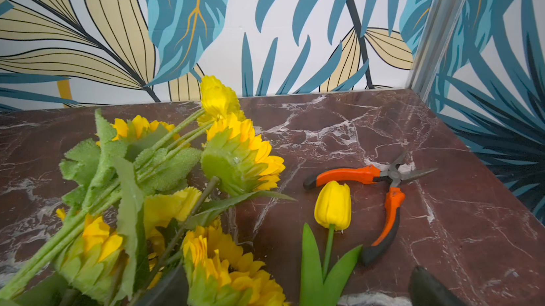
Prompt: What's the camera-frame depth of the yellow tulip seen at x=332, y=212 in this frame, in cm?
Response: 21 cm.

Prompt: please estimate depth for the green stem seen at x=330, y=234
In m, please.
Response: 0.21 m or so.

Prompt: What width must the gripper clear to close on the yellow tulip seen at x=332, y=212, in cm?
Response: 3 cm, roughly.

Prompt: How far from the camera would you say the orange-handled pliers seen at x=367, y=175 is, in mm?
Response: I'd say 263 mm.

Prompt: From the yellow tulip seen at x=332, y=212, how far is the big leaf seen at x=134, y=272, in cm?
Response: Roughly 16 cm in a straight line.

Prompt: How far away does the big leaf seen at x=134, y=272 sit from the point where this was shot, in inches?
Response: That's 6 in.

